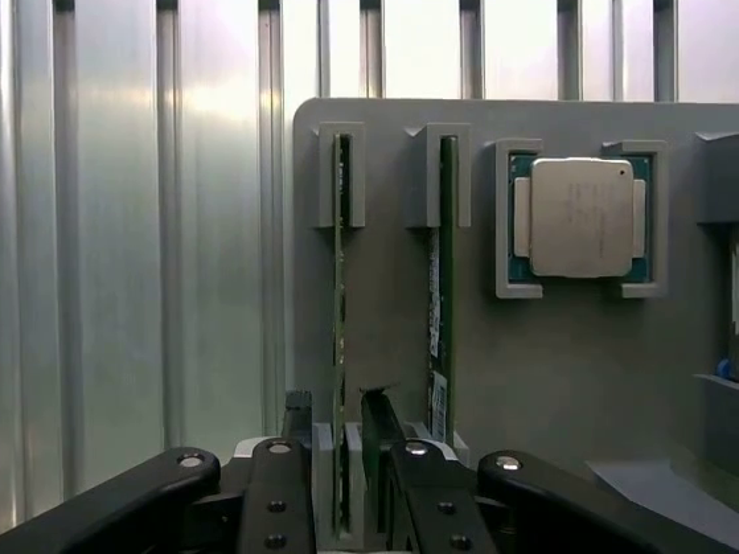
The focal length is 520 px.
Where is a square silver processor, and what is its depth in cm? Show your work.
Pixel: (582, 196)
Opposite edges: (581, 158), (581, 277)
Apparent size = 277 - 158 = 119 px
True size ≈ 4.3 cm
Depth = focal length × true size / apparent size = 520 × 4.3 / 119 = 18.8 cm
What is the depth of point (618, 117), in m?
0.202
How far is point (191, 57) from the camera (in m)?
0.203
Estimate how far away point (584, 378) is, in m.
0.201
